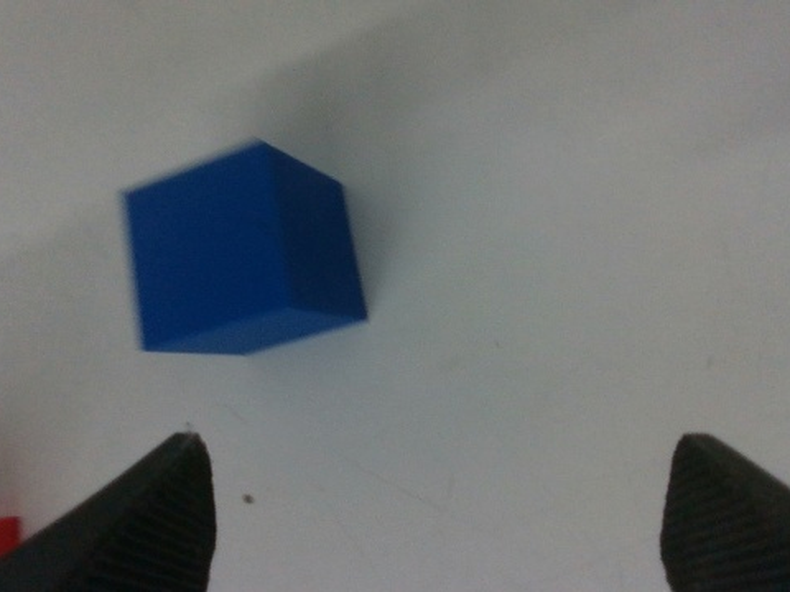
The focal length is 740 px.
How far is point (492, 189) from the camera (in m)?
0.231
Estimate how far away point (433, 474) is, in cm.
22.7
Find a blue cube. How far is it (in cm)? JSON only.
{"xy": [239, 231], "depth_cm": 20.6}
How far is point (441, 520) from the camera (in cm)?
22.5
